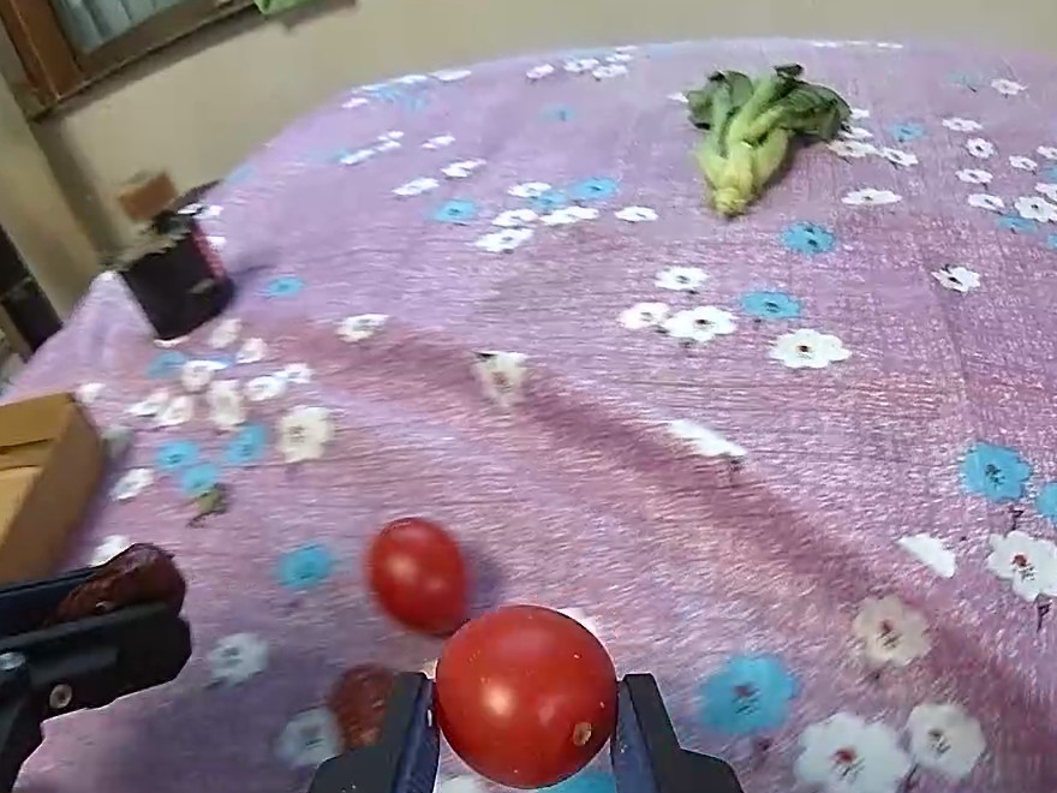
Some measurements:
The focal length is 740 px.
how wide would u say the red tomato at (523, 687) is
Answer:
0.029 m
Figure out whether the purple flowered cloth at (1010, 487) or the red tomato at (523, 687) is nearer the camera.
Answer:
the red tomato
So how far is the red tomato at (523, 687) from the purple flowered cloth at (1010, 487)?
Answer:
0.166 m
